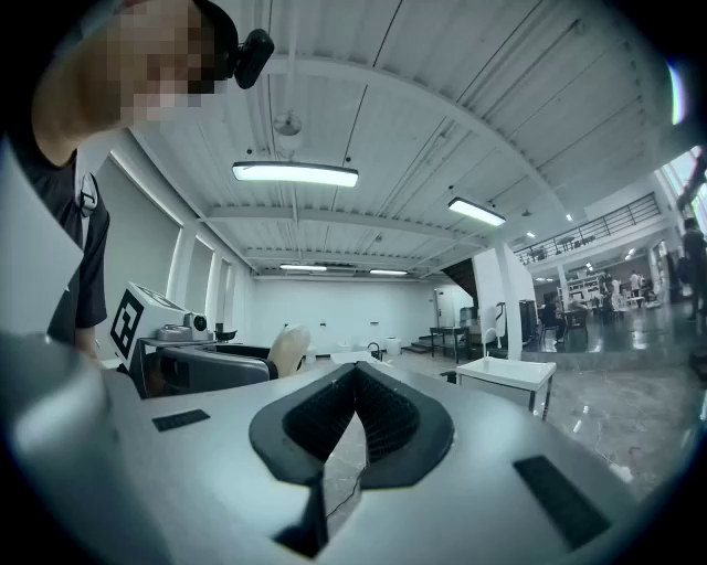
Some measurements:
Prompt: How far away does the spot at (452,274) sit from the point where this was shot, in meters?
Response: 5.01

Prompt: Does the spot at (373,128) fall at a range of less than 0.9 m from the camera? Return a boolean.
Response: false

Prompt: So how far away from us is the spot at (260,146) in this picture, in meters?
Response: 1.24

